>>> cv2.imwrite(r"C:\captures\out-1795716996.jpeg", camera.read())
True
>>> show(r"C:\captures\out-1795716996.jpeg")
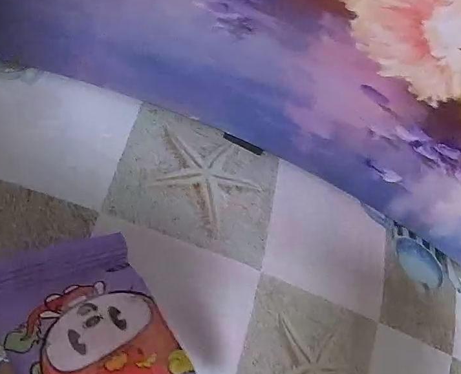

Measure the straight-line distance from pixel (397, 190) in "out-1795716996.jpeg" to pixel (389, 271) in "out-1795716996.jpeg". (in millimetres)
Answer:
Close to 39 mm.
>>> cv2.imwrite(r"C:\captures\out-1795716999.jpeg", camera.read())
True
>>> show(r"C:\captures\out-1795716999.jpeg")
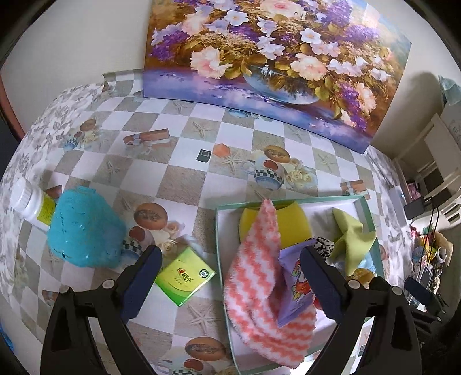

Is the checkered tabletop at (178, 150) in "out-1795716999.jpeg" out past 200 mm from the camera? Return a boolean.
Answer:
True
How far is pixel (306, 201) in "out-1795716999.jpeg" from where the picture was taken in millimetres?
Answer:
Pixel (306, 201) in "out-1795716999.jpeg" sits about 256 mm away.
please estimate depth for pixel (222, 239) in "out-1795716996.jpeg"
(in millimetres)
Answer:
About 154 mm.
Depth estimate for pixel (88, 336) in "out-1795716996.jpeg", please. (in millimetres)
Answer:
It's roughly 92 mm from the lens.
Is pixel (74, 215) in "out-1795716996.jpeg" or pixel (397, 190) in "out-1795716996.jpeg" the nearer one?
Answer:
Pixel (74, 215) in "out-1795716996.jpeg" is closer.
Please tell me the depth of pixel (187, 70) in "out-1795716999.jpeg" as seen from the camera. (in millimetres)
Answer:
Somewhere near 292 mm.
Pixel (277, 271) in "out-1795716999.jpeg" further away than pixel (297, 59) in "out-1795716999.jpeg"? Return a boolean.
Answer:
False
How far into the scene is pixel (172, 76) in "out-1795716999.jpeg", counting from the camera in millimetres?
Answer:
Roughly 304 mm.
